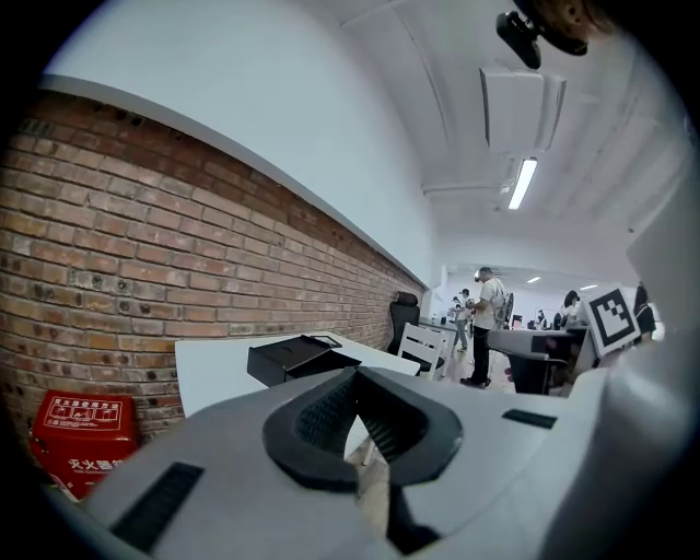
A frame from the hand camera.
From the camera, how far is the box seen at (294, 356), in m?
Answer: 0.434 m
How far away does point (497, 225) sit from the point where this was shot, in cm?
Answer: 264.2 cm
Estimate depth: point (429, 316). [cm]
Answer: 332.8 cm
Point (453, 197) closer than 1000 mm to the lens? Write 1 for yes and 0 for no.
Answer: 0
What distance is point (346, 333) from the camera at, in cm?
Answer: 121.5 cm
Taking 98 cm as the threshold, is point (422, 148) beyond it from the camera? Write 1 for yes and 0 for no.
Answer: 1
